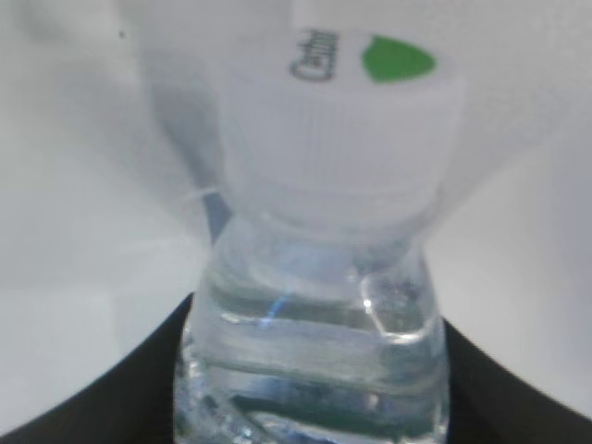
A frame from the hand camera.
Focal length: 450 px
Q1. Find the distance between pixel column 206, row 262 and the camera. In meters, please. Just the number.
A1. 0.131

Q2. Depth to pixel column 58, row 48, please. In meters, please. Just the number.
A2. 0.102

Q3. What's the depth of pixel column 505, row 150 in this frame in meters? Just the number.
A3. 0.111

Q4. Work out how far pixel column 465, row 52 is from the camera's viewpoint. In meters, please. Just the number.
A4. 0.099

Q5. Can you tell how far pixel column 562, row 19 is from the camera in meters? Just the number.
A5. 0.094

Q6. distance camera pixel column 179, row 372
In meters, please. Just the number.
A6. 0.086

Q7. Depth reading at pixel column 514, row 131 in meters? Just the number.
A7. 0.108

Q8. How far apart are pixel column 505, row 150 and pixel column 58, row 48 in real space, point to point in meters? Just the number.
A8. 0.106

